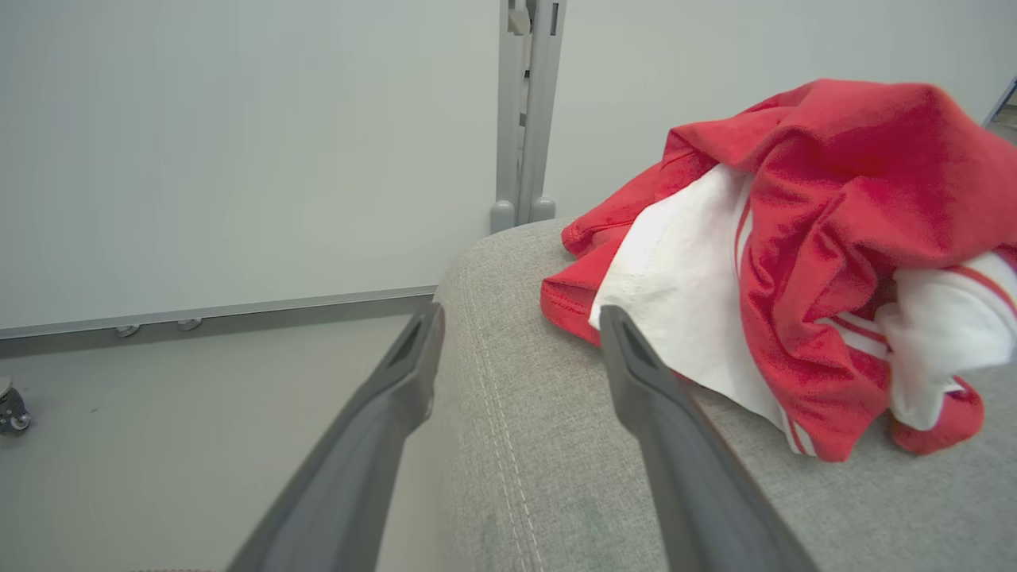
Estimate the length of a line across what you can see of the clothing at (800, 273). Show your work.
Real span ≈ 14.4 cm
Opposite edges: (734, 400), (900, 84)
Span in the image = √((900 - 734)² + (400 - 84)²) = 357 px
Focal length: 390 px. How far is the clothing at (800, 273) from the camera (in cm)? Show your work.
Distance = focal length · real span / span in the image = 390 · 14.4 / 357 = 15.7 cm
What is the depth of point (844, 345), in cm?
15.0
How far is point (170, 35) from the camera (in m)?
0.404
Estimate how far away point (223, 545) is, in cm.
43.5
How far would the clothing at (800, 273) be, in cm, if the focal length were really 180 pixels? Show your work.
Distance = focal length · real span / span in the image = 180 · 14.4 / 357 = 7.3 cm
